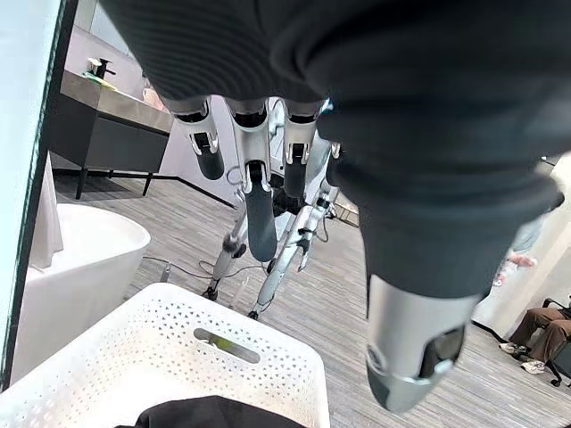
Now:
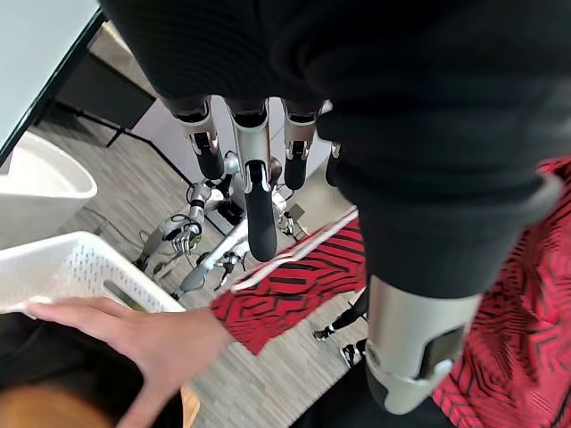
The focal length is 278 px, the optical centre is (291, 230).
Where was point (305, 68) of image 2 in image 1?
on the gripper
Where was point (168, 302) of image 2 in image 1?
[270, 334]
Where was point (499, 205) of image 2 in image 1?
on the gripper
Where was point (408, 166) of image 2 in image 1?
on the gripper
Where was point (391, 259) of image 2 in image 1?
on the gripper
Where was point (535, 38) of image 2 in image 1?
on the gripper
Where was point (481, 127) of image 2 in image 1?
on the gripper
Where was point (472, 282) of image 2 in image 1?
on the gripper
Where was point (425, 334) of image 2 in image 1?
on the gripper
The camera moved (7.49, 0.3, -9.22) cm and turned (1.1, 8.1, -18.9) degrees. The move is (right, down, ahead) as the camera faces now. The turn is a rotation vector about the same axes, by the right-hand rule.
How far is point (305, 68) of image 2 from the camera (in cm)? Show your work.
Same point in image 1: it moves with the camera, so can't triangulate
Estimated depth ~ 5.6 cm
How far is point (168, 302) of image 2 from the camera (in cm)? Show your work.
Same point in image 1: (270, 334)
Lens distortion: small
Corrected for the turn = (270, 334) rotated by (-1.1, -8.1, 18.9) degrees = (195, 324)
Parallax in x = 195 - 168 = 27 px
Pixels from centre = 195 - 291 = -96 px
Depth = (focal length * move right - pixels from centre * move ahead) / parallax = (278 * 7.49 - (-96) * (-9.22)) / 27 = (2082.22 - 885.12) / 27 = 1197.1 / 27 = 44.3 cm
